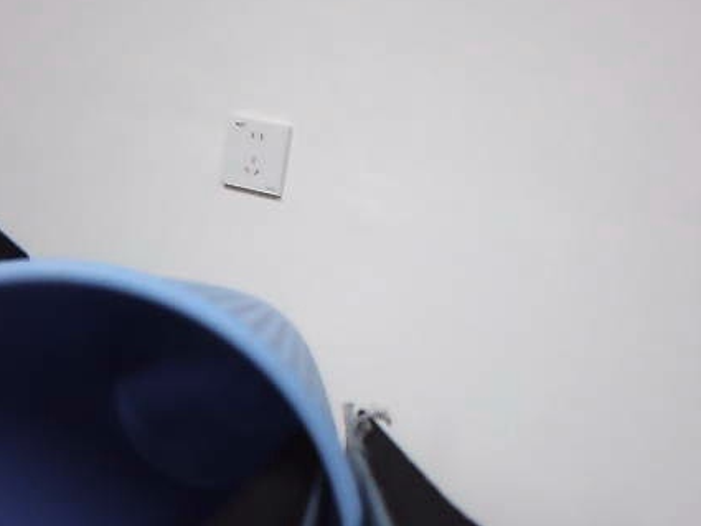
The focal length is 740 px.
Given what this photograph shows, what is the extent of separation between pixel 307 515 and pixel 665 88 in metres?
0.786

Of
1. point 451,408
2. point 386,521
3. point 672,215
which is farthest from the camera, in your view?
point 451,408

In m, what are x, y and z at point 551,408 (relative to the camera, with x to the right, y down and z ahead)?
(0.217, 0.157, 0.799)

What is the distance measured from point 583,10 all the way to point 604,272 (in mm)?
279

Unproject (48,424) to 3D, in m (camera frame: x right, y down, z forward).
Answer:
(-0.068, 0.036, 0.166)

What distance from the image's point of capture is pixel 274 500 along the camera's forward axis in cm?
9.6

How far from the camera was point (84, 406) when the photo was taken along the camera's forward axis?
18.3 centimetres

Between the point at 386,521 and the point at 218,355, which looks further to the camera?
the point at 218,355

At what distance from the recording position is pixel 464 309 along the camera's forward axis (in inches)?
32.54

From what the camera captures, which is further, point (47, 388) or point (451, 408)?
point (451, 408)

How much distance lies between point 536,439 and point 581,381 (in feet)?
0.258

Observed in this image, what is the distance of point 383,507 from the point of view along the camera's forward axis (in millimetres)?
95

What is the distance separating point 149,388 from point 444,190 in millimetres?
661

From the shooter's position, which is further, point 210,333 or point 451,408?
point 451,408

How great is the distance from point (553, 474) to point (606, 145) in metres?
0.354

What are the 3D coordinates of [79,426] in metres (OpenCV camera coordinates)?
(-0.066, 0.040, 0.180)

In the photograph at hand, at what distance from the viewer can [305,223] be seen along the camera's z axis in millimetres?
872

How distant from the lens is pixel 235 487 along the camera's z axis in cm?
21.7

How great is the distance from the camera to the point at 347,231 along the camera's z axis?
862 mm

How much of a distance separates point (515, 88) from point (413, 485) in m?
0.773

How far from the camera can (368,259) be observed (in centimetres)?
85.4

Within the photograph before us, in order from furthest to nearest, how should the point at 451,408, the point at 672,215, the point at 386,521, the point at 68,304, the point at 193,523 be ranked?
the point at 451,408
the point at 672,215
the point at 193,523
the point at 68,304
the point at 386,521

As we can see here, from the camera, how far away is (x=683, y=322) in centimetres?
77.2
